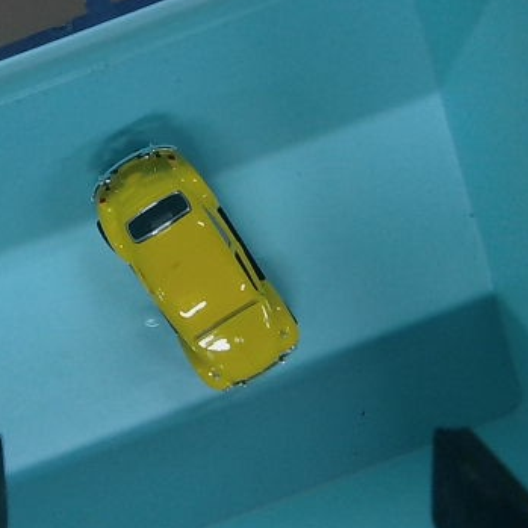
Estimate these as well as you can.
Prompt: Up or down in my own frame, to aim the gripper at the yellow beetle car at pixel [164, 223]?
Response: up

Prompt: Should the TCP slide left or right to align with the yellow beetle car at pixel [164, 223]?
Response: left

